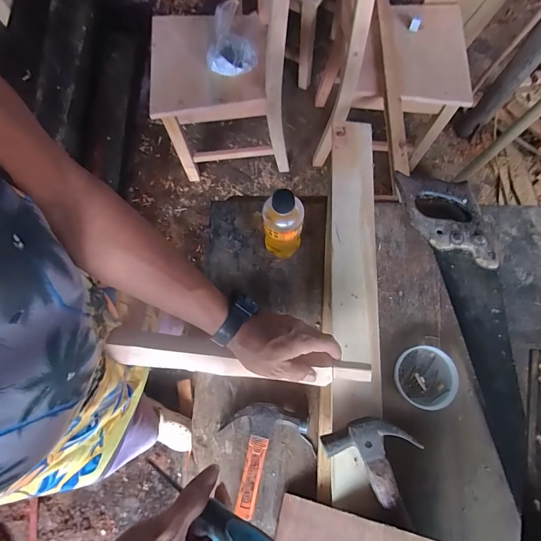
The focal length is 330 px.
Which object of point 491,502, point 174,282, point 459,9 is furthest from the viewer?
point 459,9

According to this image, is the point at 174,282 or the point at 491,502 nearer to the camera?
the point at 174,282

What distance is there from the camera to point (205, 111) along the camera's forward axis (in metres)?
1.13

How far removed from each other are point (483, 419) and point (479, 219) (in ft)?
1.04

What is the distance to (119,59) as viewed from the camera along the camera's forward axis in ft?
5.15

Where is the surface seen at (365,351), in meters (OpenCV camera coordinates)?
(0.146, 0.125, 0.506)

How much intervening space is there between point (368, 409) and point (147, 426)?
50.8 cm

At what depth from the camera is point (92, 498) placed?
3.907ft

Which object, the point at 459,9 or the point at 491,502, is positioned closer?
the point at 491,502

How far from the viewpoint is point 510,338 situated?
52.9 cm

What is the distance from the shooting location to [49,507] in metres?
1.18

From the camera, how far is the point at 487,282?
0.54m

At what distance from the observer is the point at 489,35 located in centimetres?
177.3

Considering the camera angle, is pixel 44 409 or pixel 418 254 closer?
pixel 44 409

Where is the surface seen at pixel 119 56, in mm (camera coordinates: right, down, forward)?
(-721, -1024, 1573)

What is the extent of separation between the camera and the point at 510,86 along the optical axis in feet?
4.04

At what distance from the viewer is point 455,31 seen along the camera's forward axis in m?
1.17

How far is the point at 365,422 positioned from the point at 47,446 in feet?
1.25

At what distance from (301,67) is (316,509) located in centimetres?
168.2

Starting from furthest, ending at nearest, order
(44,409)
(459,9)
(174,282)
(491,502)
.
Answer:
1. (459,9)
2. (491,502)
3. (174,282)
4. (44,409)

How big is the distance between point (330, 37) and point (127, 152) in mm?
1190

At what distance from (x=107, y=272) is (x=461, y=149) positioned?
1659 millimetres

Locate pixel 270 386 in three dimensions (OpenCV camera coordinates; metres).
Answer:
(0.000, 0.185, 0.523)
